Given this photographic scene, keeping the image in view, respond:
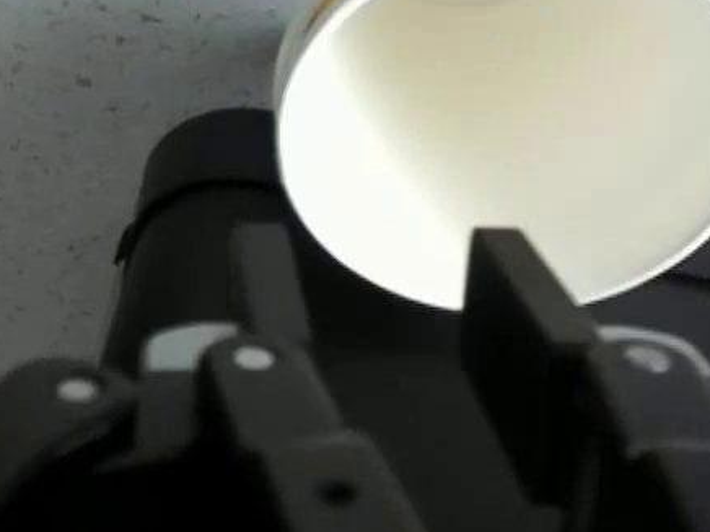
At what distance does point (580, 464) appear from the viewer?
13.8 cm

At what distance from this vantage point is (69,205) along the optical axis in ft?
1.337

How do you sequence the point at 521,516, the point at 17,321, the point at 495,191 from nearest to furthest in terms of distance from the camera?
the point at 521,516 < the point at 495,191 < the point at 17,321

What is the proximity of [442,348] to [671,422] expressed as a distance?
0.137m

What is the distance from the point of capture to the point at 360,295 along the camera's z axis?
10.44 inches

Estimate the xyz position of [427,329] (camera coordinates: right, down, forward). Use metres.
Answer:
(0.015, 0.013, 0.261)

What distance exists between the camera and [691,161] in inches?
9.18

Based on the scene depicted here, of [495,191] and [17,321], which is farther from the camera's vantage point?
[17,321]

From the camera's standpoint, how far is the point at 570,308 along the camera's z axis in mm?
149

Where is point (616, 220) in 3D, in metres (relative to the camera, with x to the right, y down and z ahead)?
(0.049, -0.009, 0.242)

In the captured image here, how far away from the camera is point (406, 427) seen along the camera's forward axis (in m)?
0.239

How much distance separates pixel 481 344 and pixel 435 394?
0.263ft

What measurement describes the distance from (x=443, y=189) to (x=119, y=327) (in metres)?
0.079

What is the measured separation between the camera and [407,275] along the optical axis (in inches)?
9.16

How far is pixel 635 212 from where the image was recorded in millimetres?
240

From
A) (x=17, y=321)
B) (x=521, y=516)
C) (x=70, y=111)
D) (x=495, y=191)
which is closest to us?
(x=521, y=516)

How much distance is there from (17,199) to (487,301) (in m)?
0.279

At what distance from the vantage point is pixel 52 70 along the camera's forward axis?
0.368 meters

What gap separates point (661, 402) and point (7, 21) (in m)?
0.282

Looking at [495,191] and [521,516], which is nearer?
[521,516]

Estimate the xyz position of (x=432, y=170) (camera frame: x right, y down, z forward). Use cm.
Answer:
(1.5, -2.0, 25.1)

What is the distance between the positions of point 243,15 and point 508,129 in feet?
0.396
